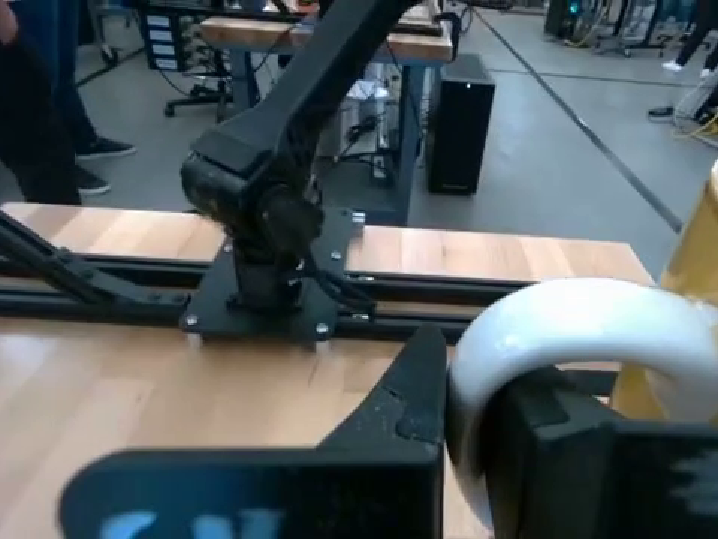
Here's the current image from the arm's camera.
The scene depth at point 642,277 is 49 centimetres.
Of point 603,56 and point 202,211, the one in front from the camera's view is point 202,211.
The distance between the lens and point 90,399 is 36 centimetres.
Point 362,175 has a depth from the camera of 216 centimetres.
From the viewpoint of this photo, point 620,90 is 393 centimetres away.
distance from point 90,399 to point 620,90 is roughly 461 centimetres
